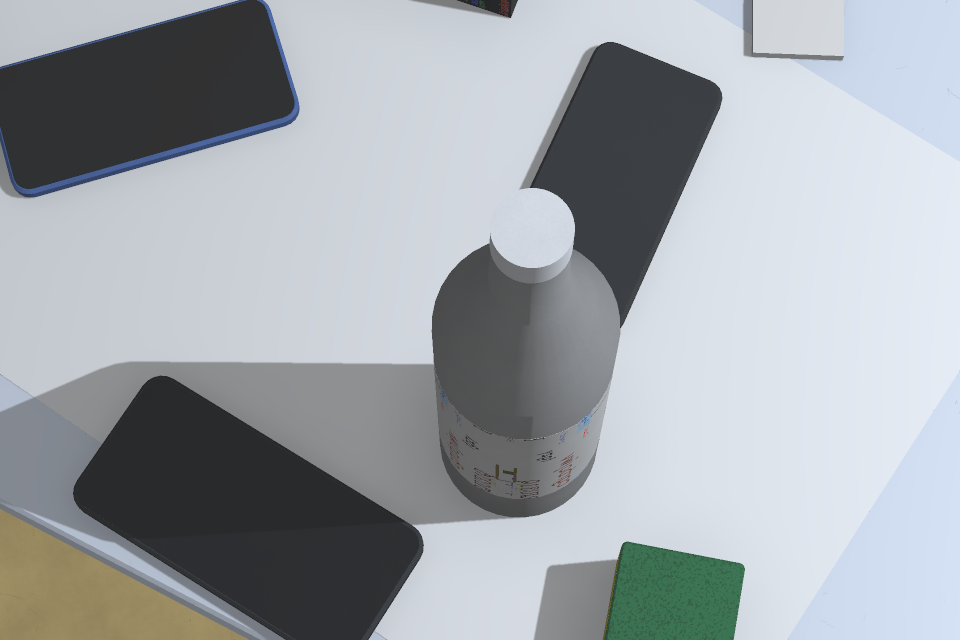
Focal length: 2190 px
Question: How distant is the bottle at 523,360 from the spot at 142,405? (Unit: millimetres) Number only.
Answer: 279

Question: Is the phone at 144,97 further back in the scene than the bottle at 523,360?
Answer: Yes

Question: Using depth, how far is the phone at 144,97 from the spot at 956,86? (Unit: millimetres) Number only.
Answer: 411

